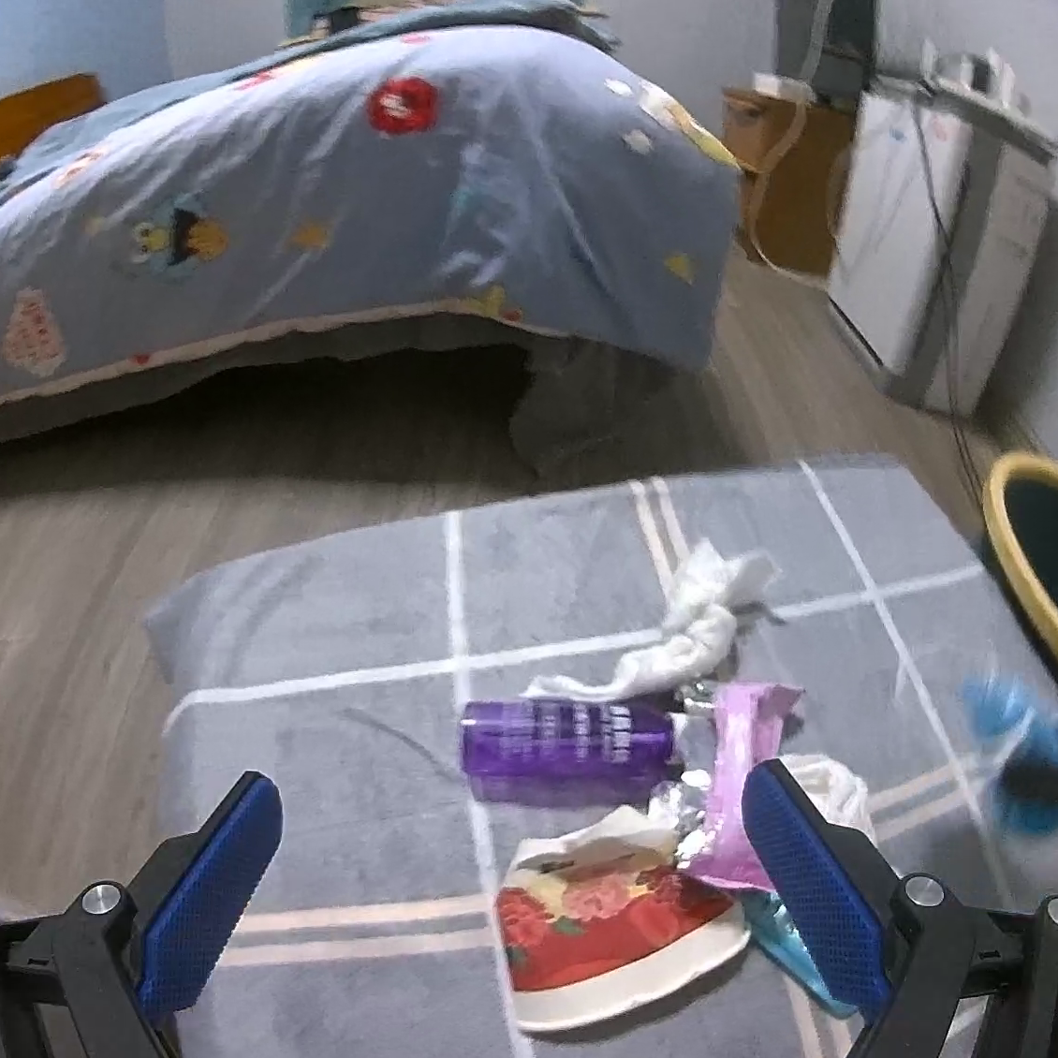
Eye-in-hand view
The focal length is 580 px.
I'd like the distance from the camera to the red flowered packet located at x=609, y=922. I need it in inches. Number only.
7.5

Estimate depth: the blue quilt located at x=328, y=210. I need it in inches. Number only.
19.1

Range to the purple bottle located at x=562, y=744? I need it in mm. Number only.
229

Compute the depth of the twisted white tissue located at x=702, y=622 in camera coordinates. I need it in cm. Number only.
26.4

